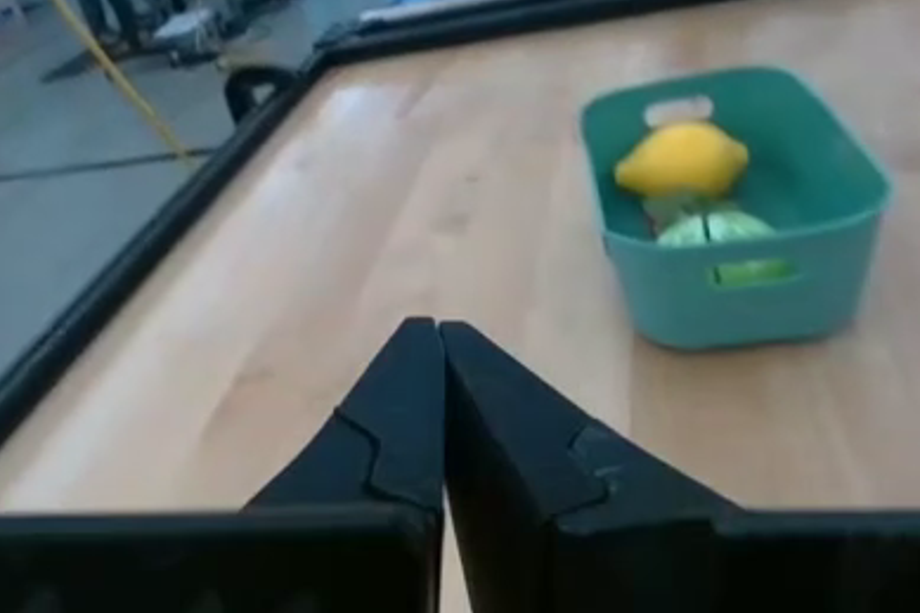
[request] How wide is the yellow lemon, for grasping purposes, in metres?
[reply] ~0.034 metres.
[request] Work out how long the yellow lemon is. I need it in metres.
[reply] ~0.056 metres.
